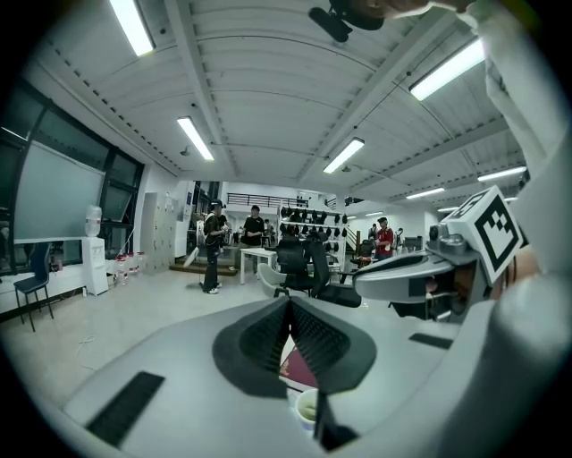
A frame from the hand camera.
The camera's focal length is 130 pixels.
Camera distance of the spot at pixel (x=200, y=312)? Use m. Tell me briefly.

Looks like 1.48 m.

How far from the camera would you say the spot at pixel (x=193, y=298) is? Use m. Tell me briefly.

Roughly 1.80 m from the viewpoint.

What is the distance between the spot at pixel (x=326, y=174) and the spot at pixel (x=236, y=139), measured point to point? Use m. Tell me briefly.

Roughly 2.53 m.

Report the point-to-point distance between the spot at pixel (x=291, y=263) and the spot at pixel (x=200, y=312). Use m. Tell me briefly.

1.53 m or so.

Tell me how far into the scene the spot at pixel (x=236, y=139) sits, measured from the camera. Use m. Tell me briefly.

Approximately 2.25 m.

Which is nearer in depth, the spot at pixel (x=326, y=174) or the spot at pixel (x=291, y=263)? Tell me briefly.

Going with the spot at pixel (x=291, y=263).

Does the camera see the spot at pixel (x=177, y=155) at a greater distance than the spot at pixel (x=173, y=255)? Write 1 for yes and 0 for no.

0

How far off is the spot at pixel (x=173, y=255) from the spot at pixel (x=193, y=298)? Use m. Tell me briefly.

Close to 2.06 m.

